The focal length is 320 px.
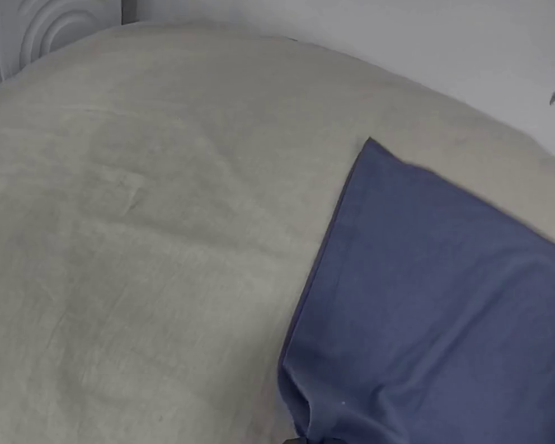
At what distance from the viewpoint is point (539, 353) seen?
231mm

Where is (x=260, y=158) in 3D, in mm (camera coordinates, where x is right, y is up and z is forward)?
(-20, 74, 370)

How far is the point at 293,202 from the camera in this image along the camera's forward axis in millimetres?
321

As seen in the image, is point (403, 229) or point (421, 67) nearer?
point (403, 229)

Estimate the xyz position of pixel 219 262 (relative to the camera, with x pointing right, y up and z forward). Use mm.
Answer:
(-47, -32, 254)

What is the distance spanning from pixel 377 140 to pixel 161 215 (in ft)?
1.076

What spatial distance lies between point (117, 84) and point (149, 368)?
52.1 cm

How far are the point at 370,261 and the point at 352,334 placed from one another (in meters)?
0.079

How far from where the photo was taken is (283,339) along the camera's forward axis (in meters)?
0.213

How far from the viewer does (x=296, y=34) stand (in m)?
1.021

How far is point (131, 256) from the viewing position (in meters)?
0.248

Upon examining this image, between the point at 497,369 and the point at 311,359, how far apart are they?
17.7 cm

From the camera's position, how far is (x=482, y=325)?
24.6 centimetres

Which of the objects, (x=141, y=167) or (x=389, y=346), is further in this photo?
(x=141, y=167)

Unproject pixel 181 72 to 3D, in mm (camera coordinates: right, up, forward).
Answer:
(-184, 292, 563)

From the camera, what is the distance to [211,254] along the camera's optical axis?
10.21 inches

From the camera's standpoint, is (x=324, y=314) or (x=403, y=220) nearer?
(x=324, y=314)

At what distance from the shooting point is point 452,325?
24.1 centimetres

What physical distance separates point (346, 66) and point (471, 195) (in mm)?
541

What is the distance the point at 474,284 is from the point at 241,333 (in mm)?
238

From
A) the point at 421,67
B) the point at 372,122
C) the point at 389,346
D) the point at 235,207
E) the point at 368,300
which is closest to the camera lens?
the point at 389,346

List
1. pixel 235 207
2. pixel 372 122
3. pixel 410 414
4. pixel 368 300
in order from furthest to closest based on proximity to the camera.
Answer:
pixel 372 122 → pixel 235 207 → pixel 368 300 → pixel 410 414

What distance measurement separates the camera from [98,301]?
21.5 cm
